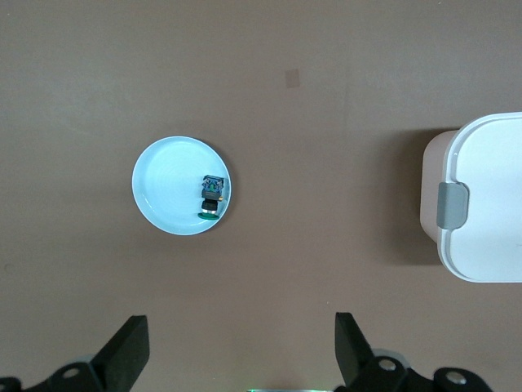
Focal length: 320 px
Prompt: From the camera's view, does the blue-and-green switch seen at (212, 196) sit to the right or to the left of the white lidded box seen at (489, 205)?
A. right
B. left
Response: B

Prompt: Which vertical direction, in this photo, should the gripper move to put distance between itself and the blue-and-green switch seen at (212, 196)?
A. up
B. down
Response: B

